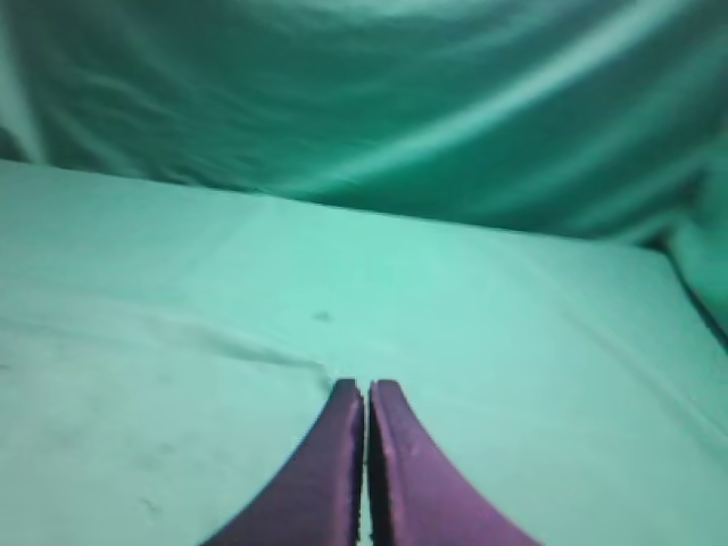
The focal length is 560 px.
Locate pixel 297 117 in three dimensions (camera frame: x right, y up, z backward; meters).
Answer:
(-0.091, 0.178, -0.740)

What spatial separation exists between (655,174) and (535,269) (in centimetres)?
19.7

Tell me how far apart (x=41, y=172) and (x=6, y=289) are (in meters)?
0.36

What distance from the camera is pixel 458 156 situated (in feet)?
2.34

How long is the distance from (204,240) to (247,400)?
0.951ft

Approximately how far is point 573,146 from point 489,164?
0.10m

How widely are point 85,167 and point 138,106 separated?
0.15 m

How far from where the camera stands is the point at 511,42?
0.63 meters

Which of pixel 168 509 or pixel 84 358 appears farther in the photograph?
pixel 84 358

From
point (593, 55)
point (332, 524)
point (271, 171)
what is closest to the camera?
point (332, 524)

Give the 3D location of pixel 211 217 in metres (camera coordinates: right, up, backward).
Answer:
(-0.200, 0.045, -0.720)

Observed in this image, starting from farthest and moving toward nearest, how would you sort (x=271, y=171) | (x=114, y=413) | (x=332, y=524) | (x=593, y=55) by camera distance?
1. (x=271, y=171)
2. (x=593, y=55)
3. (x=114, y=413)
4. (x=332, y=524)

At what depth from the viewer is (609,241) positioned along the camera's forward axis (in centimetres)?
72.1

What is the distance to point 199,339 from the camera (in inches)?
19.29

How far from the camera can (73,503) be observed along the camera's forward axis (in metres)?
0.34

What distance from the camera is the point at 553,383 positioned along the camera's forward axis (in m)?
0.46

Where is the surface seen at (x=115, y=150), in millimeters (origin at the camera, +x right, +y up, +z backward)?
(-372, 151, -833)

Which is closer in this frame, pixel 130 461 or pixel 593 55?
pixel 130 461

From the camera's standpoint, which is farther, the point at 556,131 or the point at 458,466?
the point at 556,131

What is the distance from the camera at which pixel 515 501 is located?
0.35 metres

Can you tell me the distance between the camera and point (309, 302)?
55.2cm

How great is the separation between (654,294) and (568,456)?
276 mm

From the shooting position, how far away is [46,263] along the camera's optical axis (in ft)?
1.96
